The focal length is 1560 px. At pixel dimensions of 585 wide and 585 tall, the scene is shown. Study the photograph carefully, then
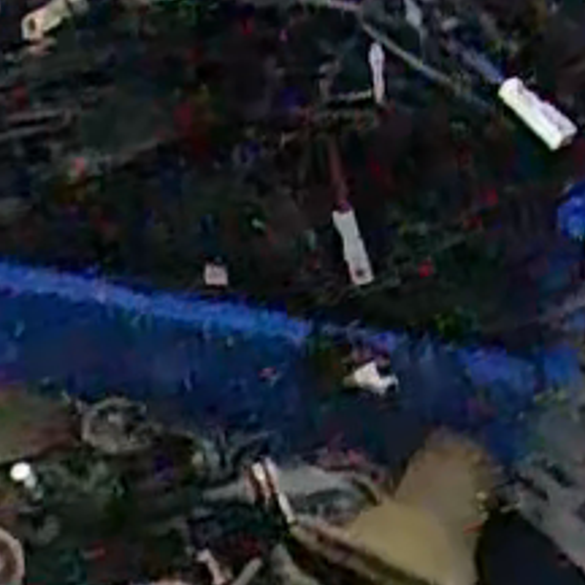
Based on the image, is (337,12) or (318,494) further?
(318,494)

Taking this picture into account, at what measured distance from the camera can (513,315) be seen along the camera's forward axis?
54.0cm

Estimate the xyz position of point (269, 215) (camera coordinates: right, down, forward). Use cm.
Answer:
(-0.8, -2.6, 53.4)

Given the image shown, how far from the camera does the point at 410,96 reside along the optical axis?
20.24 inches

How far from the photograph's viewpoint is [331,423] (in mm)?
556

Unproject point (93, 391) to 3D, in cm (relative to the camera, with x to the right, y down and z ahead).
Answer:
(-7.1, 3.5, 56.5)

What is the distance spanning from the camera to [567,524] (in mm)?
564

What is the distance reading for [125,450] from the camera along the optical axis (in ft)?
1.84

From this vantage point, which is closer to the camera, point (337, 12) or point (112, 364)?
point (337, 12)

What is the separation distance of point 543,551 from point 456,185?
0.449 feet

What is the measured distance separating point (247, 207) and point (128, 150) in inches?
1.79

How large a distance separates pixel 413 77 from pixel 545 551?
0.18 meters

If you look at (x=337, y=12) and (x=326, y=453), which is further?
(x=326, y=453)

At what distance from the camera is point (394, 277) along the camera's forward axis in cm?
53.4

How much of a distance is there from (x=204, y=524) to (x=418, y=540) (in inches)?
2.95

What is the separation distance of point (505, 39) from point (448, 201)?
59mm

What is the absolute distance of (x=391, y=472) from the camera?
1.826 ft

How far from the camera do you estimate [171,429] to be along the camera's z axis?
0.56 metres

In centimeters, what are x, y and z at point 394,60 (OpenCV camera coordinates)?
(3.4, -7.6, 51.0)

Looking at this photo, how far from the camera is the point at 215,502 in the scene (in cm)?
55.5

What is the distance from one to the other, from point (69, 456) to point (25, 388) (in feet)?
0.10
